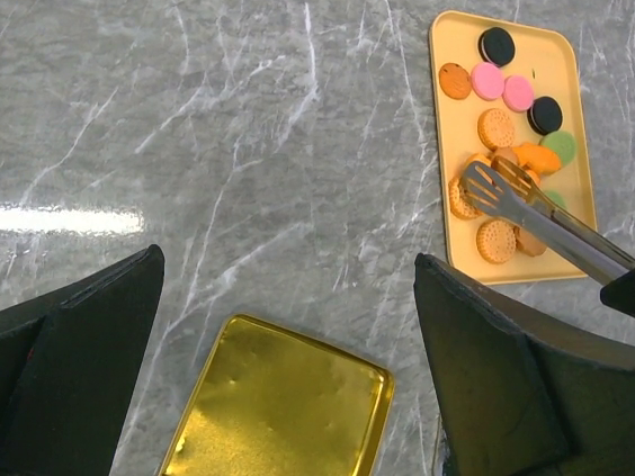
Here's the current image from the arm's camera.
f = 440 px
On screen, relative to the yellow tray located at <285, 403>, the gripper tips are higher.
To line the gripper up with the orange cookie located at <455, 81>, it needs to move 169 millimetres to the right.
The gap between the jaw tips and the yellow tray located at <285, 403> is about 279 millimetres.
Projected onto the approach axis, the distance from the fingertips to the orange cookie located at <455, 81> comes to 342 millimetres.
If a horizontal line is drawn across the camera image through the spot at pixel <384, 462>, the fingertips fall above it.
